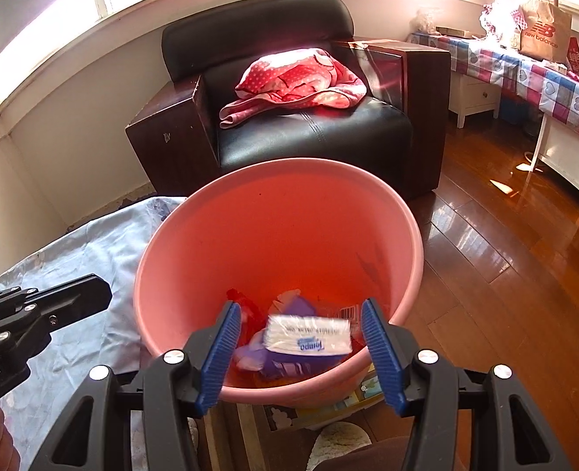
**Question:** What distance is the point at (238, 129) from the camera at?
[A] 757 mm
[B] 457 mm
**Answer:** [A] 757 mm

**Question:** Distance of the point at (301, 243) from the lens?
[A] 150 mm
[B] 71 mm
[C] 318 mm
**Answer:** [C] 318 mm

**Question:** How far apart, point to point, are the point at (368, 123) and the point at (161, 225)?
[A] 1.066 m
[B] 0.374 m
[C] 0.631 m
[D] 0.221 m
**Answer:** [C] 0.631 m

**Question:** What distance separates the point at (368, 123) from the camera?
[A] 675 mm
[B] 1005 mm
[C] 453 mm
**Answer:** [A] 675 mm

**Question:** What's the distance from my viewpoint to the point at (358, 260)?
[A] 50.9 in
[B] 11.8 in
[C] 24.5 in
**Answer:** [B] 11.8 in

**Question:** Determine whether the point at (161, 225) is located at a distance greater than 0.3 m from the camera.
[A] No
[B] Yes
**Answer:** [A] No

